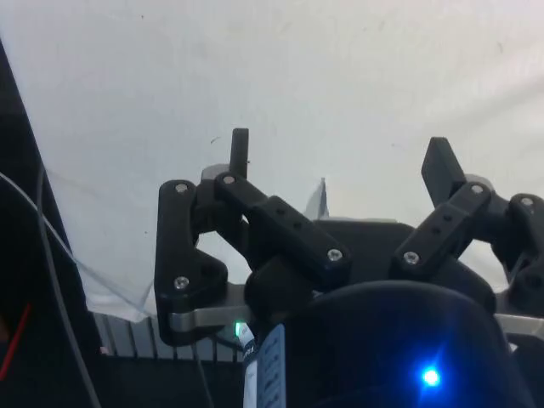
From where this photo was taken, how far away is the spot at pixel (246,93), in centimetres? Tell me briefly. Looking through the camera, the spot at pixel (246,93) is about 61.4 centimetres away.
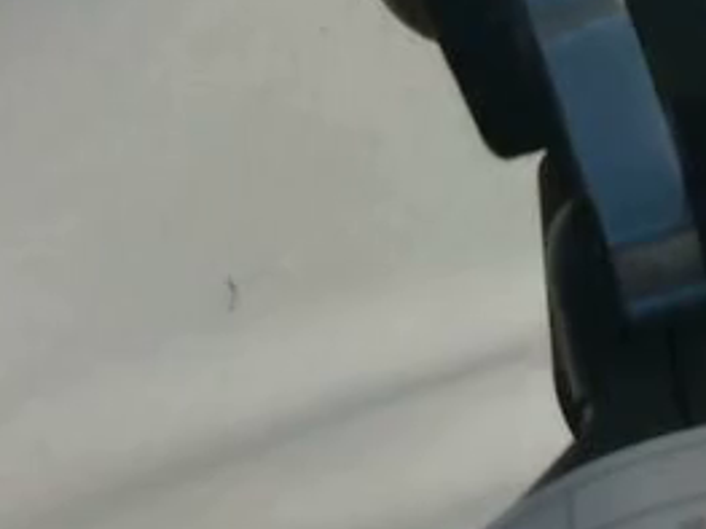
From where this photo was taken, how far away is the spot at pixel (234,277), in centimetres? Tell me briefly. Looking through the camera, the spot at pixel (234,277) is about 42.4 centimetres away.
